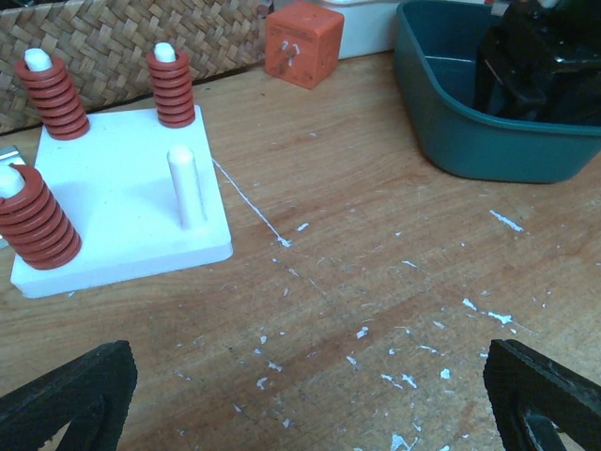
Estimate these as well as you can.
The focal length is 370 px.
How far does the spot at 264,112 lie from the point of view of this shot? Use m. 0.348m
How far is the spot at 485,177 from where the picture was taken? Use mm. 303mm
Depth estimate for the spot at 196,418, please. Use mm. 174mm
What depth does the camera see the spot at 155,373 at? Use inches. 7.3in
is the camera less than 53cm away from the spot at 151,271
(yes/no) yes
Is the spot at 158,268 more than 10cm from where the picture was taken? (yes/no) yes
